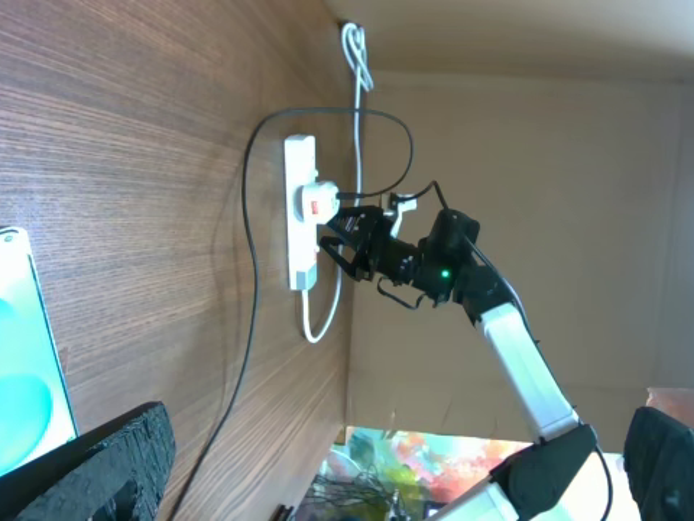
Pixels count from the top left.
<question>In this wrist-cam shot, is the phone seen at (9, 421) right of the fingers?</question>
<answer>No</answer>
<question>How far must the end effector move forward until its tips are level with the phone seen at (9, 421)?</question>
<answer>4.0 inches</answer>
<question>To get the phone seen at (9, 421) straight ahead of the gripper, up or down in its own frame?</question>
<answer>Down</answer>
